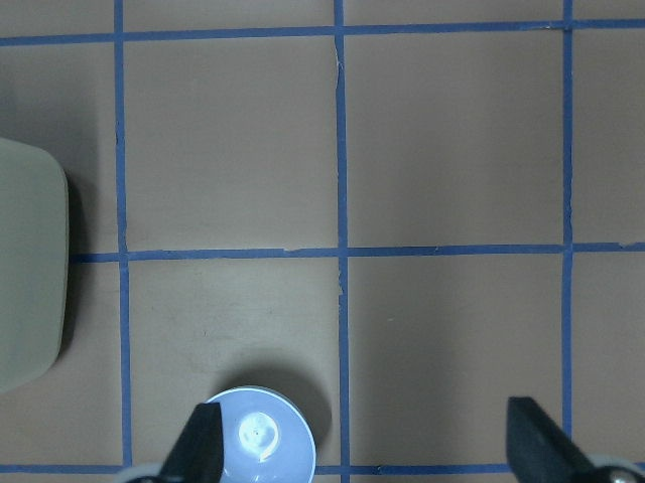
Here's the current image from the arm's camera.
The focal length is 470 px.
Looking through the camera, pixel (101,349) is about 52.1cm away.
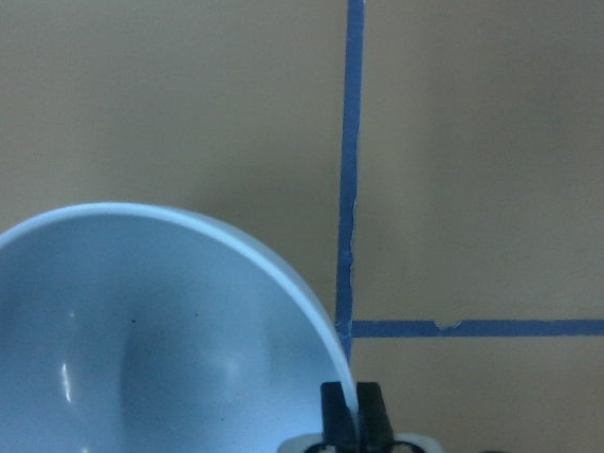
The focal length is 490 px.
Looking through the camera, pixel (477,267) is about 26.3cm away.
